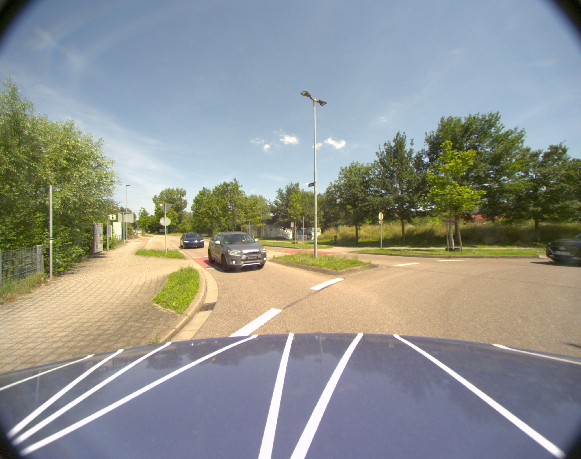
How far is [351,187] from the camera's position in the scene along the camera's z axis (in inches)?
977

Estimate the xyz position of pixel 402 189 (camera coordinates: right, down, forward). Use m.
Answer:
(11.15, -4.25, 20.44)

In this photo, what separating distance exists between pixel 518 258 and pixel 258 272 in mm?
13473

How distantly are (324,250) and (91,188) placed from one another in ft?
51.0

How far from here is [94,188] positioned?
1034 centimetres

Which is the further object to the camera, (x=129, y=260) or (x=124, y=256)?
(x=124, y=256)

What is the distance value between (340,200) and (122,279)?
72.2ft

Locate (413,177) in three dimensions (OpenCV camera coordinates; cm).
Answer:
(1120, -494, 1876)

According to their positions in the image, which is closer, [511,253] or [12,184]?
[12,184]

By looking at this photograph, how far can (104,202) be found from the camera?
10615mm

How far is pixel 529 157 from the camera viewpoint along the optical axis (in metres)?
19.9

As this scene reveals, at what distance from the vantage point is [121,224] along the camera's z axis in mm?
30421

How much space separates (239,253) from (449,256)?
38.9 feet

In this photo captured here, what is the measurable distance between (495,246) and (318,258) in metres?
20.5

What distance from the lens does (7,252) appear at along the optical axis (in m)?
6.23

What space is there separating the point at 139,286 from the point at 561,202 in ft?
107

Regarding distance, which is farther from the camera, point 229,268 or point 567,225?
point 567,225

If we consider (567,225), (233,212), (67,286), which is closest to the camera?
(67,286)

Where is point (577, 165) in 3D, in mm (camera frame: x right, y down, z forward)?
(23727, -5523, 16933)

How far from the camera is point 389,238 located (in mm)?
27011

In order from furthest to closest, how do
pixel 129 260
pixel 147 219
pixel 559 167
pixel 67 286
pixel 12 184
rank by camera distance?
pixel 147 219 > pixel 559 167 > pixel 129 260 > pixel 12 184 > pixel 67 286

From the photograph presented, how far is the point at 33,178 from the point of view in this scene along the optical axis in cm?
721

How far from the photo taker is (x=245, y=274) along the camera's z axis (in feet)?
27.5
